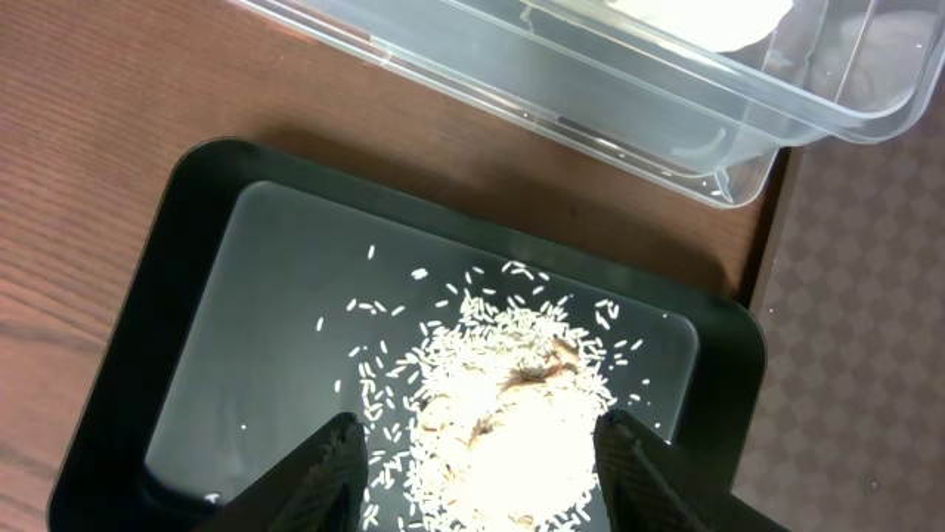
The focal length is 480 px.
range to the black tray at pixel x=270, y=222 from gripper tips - 0.19 metres
